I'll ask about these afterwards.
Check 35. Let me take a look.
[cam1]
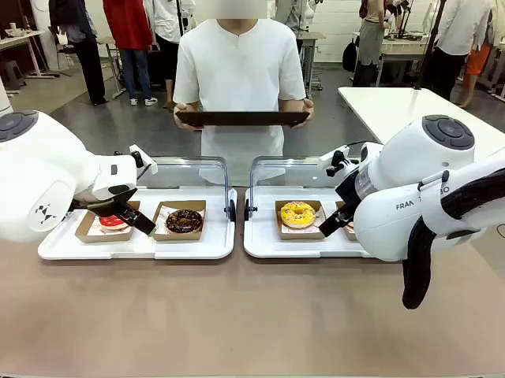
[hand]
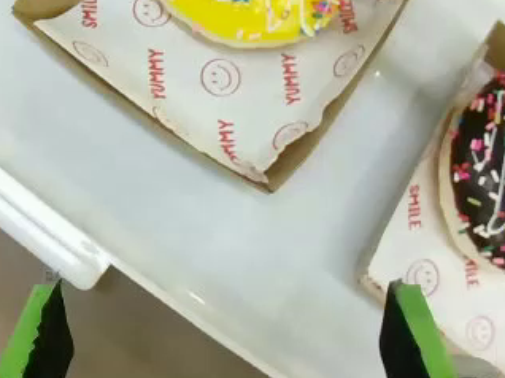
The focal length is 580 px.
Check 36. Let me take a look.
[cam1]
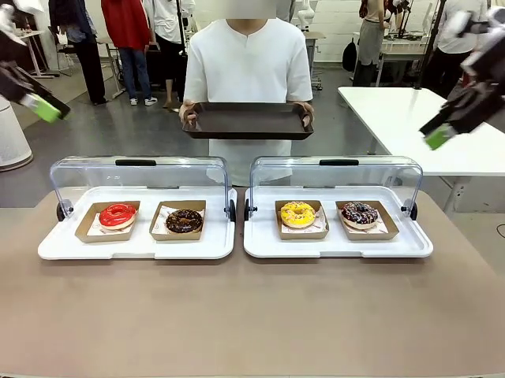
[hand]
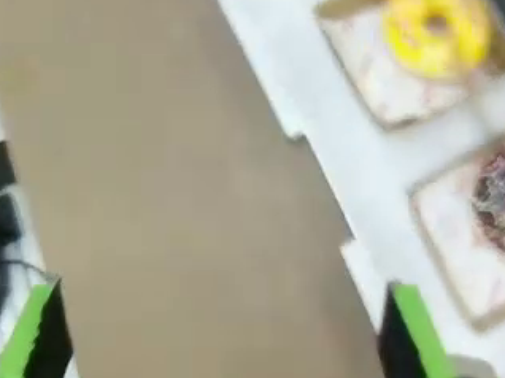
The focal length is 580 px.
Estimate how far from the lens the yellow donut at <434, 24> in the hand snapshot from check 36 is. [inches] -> 19 inches
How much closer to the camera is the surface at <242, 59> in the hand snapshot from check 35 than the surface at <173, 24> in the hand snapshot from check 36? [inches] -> 12 inches
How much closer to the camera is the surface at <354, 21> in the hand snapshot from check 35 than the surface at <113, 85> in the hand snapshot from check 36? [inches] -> 11 inches
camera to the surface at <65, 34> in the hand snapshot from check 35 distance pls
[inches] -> 9 inches
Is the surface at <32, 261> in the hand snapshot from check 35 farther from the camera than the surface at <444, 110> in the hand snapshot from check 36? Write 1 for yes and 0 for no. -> 0
